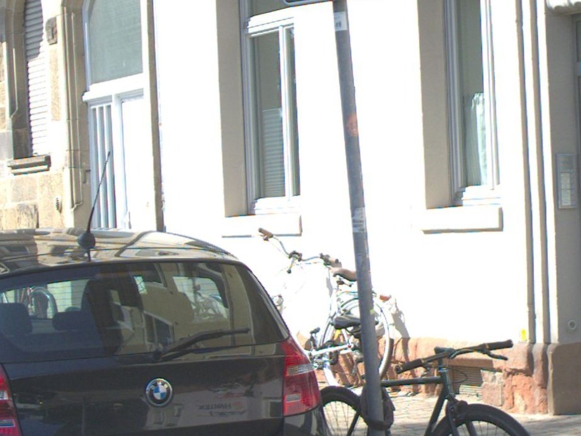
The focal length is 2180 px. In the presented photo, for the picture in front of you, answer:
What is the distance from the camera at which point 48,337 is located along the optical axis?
7.99 meters

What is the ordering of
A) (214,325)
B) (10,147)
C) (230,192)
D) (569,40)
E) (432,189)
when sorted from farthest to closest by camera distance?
(10,147)
(230,192)
(432,189)
(569,40)
(214,325)

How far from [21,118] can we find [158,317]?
48.5 ft

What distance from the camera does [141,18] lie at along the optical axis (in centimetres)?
2097

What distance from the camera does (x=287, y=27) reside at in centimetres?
1717

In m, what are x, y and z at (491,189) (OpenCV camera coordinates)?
(1.34, -0.19, 14.59)

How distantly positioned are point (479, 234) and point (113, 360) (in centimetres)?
683

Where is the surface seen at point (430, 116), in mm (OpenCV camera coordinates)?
(939, -674, 14618)

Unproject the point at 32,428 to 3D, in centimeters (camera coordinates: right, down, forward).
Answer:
(-87, 71, 732)

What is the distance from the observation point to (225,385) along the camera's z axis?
25.0ft

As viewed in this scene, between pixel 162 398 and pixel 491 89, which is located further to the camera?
pixel 491 89

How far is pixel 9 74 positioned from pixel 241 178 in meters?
6.97

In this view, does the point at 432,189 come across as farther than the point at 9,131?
No

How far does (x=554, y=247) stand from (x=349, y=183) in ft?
8.56

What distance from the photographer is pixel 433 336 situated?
14714 mm

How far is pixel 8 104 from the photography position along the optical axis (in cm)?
2369

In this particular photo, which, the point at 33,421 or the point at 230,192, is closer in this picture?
the point at 33,421

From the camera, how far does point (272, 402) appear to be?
7.84 metres

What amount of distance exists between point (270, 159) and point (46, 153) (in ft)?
17.7

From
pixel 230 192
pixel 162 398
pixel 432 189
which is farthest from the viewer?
pixel 230 192

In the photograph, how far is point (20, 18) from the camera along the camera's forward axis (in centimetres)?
2255

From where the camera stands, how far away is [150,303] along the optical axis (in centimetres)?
892

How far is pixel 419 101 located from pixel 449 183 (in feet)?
1.98
